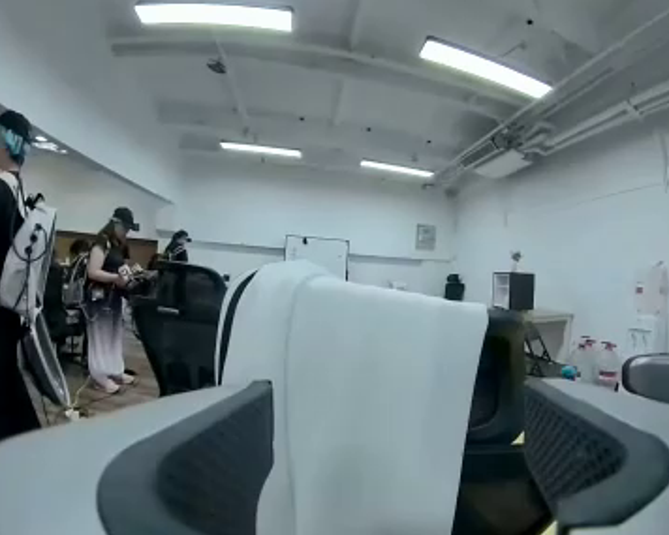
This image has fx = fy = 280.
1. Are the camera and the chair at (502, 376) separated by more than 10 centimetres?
Yes
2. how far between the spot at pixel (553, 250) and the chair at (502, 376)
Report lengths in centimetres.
They're about 394.8 centimetres apart.
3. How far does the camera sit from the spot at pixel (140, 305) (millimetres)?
Roughly 1049 millimetres.
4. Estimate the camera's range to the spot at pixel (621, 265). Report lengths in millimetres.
I'd estimate 2059 millimetres.
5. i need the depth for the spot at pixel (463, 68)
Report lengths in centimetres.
180.8 centimetres or so.
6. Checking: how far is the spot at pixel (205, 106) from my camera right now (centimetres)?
About 414.6 centimetres from the camera.
